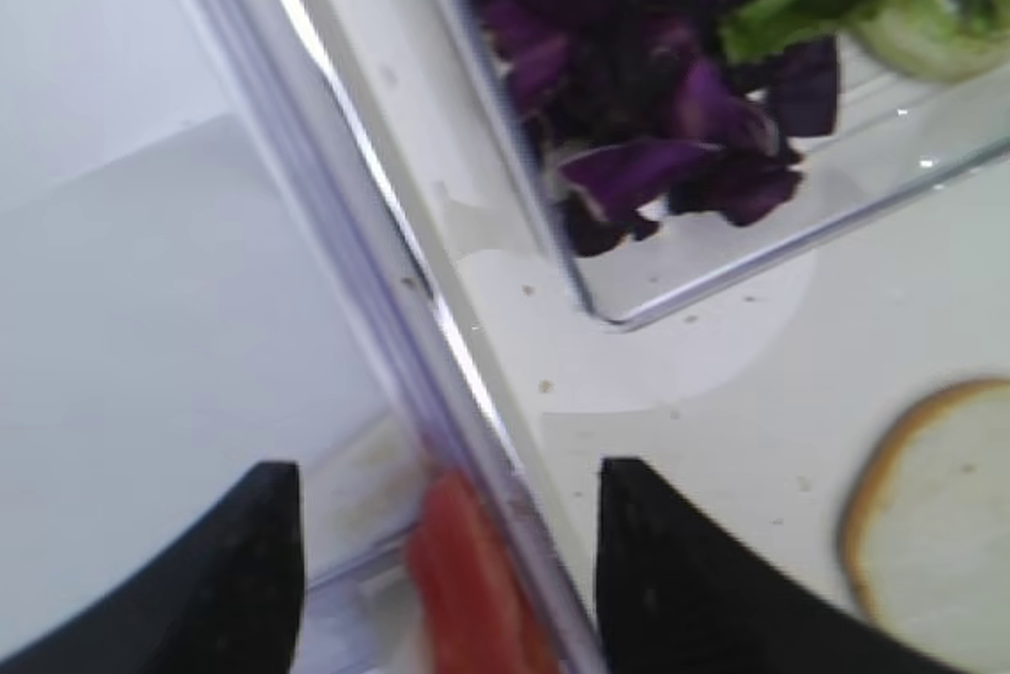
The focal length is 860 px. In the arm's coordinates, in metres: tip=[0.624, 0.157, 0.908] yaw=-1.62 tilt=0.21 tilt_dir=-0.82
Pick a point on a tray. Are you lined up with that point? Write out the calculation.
Tray: pixel (910, 137)
Spot straight below the gripper: (381, 327)
Error right in the image ≈ 0.148 m
Error up in the image ≈ 0.049 m
Image right, in the arm's axes = (cos(yaw), sin(yaw)) = (cos(-1.62), sin(-1.62)) = (-0.049, -0.999)
Image up, in the arm's axes = (-sin(yaw), cos(yaw)) = (0.999, -0.049)
Move = error right * image right + error up * image up = 0.148 * (-0.049, -0.999) + 0.049 * (0.999, -0.049) = (0.042, -0.150) m
New position = tip + move = (0.624, 0.157) + (0.042, -0.150) = (0.666, 0.007) m
Length of the move = sqrt(0.042^2 + (-0.150)^2) = 0.156 m
Lined up (within 0.02 m)? 0.156 >= 0.02, so no
